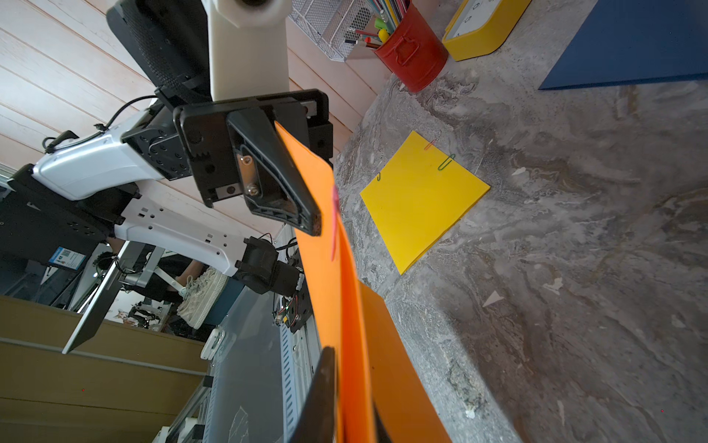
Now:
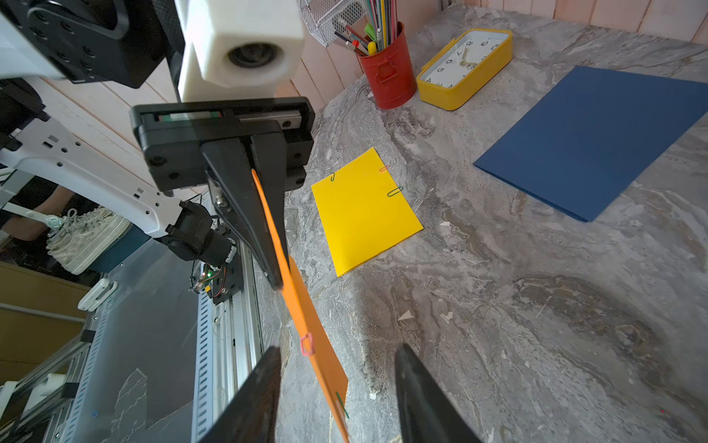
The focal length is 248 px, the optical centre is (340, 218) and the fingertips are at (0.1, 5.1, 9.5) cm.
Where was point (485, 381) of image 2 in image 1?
[653, 370]
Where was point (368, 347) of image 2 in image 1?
[452, 349]
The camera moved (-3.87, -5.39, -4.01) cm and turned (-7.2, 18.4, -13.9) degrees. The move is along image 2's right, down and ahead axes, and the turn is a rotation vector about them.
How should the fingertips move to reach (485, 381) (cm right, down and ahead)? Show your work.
In image 1: (653, 370)
Lens distortion: small, but non-square pixels can throw off triangulation
Depth: about 25.2 cm
Right of the camera: about 14.8 cm
Down from the camera: about 15.5 cm
From the fingertips = (right, down, depth) - fingertips = (14.8, 15.5, 25.2) - (0.1, 5.1, 9.5) = (14.7, 10.4, 15.7) cm
Between the fingers? no
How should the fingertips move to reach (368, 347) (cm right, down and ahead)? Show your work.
In image 1: (452, 349)
Lens distortion: small, but non-square pixels can throw off triangulation
Depth: about 32.3 cm
Right of the camera: about 3.8 cm
Down from the camera: about 15.7 cm
From the fingertips = (right, down, depth) - fingertips = (3.8, 15.7, 32.3) - (0.1, 5.1, 9.5) = (3.7, 10.6, 22.8) cm
Between the fingers? no
